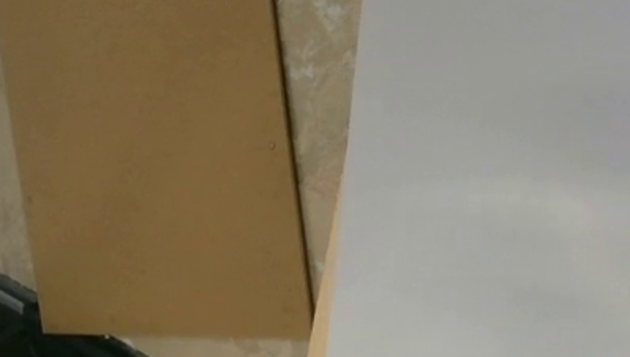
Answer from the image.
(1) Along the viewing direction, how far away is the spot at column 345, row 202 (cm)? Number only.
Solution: 35.8
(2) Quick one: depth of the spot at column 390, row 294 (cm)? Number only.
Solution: 34.2
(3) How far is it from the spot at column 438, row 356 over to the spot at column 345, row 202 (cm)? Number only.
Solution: 9.2
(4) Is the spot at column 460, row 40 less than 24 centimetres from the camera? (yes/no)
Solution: No
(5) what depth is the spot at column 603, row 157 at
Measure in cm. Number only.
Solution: 26.7
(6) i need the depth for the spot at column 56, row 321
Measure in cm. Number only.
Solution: 56.7
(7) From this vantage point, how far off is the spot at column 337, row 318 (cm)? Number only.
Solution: 36.3
